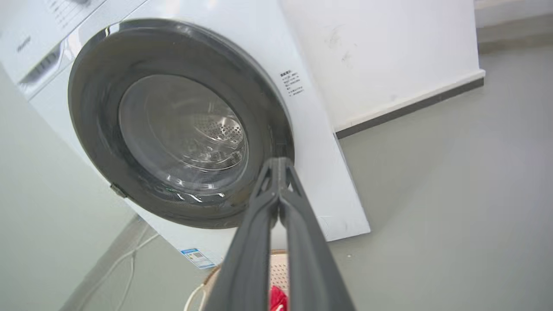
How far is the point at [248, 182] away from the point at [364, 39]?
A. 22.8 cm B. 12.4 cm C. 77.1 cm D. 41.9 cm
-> C
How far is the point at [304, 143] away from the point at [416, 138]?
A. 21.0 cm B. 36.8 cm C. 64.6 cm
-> C
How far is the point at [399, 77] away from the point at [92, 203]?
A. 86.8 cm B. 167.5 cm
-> B
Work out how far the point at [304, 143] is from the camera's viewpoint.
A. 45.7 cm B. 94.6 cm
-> A
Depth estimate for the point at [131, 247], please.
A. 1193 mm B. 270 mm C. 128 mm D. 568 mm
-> A
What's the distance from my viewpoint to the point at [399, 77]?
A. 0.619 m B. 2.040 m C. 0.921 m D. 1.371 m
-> C
